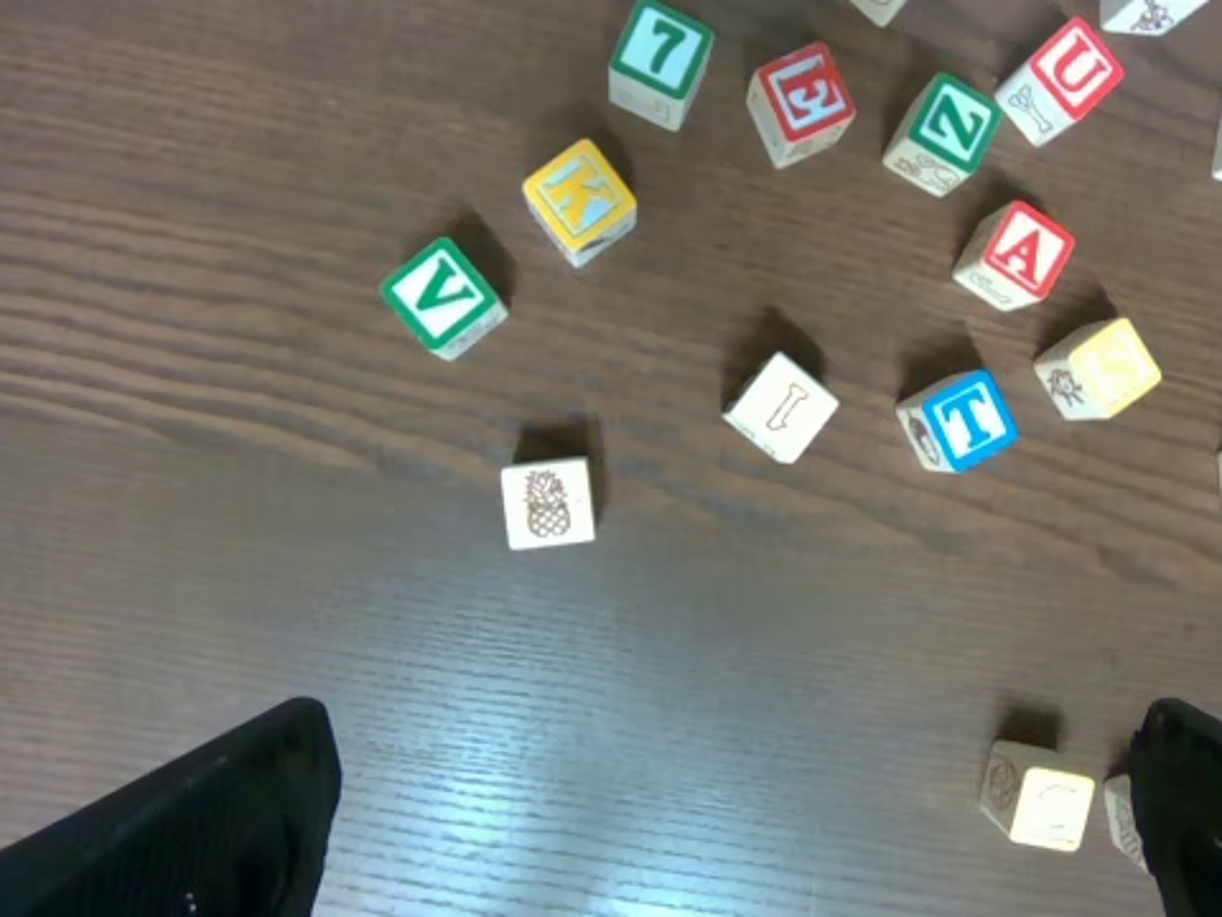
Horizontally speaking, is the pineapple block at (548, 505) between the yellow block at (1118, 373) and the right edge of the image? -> no
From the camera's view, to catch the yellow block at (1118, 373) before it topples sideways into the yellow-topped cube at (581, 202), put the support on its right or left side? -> left
